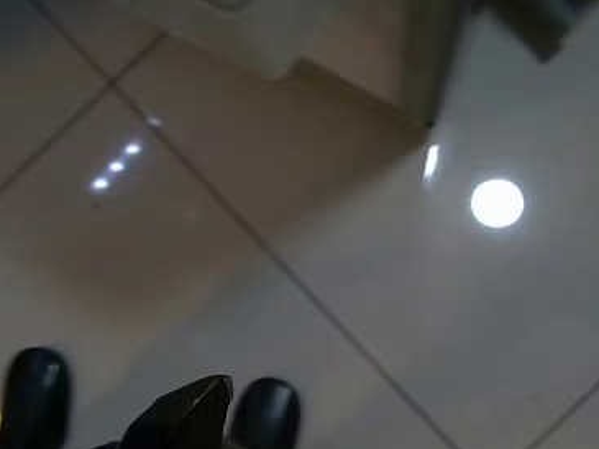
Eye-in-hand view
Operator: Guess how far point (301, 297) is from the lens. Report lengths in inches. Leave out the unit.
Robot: 26.6
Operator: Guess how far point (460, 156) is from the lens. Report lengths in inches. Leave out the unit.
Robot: 26.1
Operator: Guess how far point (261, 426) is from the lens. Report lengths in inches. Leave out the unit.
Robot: 25.3
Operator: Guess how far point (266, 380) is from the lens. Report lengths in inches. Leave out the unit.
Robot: 26.1
